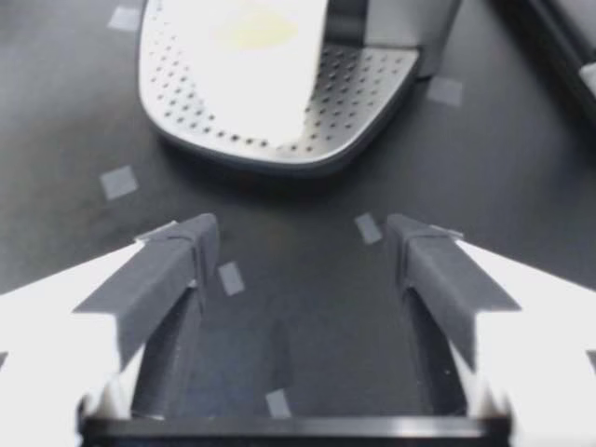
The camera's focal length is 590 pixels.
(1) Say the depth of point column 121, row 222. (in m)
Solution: 0.372 metres
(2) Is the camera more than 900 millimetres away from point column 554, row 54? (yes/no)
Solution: No
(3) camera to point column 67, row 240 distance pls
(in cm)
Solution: 36.8 centimetres
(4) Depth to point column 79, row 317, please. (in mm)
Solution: 70 millimetres
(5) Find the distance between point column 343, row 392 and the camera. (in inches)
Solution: 13.0 inches
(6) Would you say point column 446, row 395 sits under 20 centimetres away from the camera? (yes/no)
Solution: Yes
